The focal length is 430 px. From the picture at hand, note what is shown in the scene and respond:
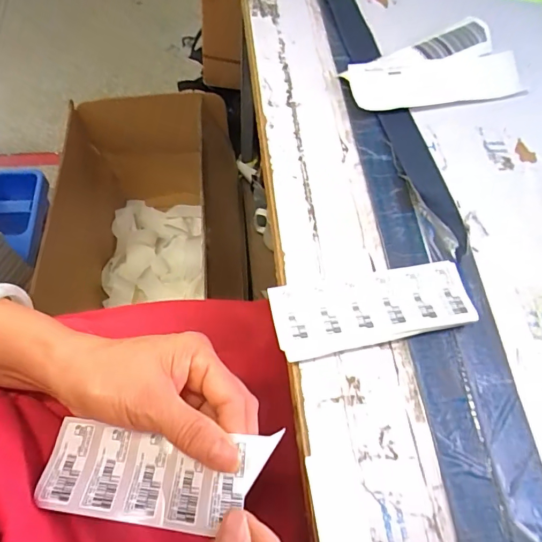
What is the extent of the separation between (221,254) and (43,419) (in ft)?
3.119

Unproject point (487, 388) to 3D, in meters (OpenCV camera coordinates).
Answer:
(0.163, 0.088, 0.321)

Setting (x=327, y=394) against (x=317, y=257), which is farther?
(x=317, y=257)

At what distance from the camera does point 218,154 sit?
3.437ft

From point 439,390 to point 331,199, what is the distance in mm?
186

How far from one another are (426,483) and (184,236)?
3.155 ft

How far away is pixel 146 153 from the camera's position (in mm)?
1076

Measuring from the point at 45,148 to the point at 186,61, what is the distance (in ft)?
1.876

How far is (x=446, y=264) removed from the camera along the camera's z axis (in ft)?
1.162

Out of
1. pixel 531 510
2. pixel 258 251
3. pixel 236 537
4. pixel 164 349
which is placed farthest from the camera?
pixel 258 251

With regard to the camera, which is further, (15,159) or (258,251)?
(15,159)

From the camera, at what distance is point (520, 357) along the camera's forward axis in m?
0.335

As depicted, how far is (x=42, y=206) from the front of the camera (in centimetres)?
114.3

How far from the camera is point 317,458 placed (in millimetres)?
291

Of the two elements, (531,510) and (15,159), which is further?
(15,159)

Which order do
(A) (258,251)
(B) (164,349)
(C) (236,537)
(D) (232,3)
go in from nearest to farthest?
(C) (236,537) → (B) (164,349) → (D) (232,3) → (A) (258,251)

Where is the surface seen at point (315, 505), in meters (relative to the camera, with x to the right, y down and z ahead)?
(0.029, 0.154, 0.280)

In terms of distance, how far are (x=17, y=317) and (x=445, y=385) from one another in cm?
30.0

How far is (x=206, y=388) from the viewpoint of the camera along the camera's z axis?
255 millimetres

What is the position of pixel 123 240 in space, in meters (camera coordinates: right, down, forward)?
(-0.391, -0.080, 1.130)

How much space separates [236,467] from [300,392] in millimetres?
95

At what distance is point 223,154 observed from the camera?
3.432 feet

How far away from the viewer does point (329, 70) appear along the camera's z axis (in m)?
0.483
